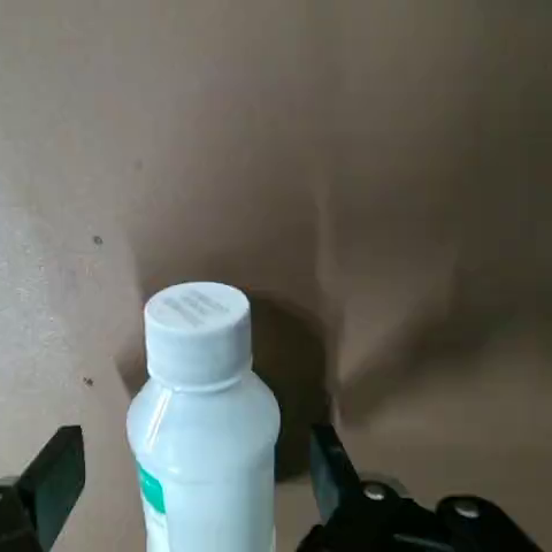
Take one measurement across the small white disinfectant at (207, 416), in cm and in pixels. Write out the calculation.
Actual size: about 4.4 cm
Edges: (127, 416), (280, 416)
Apparent size = 280 - 127 = 153 px
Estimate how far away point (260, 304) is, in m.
0.141
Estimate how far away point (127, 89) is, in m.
0.118
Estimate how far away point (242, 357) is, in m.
0.118
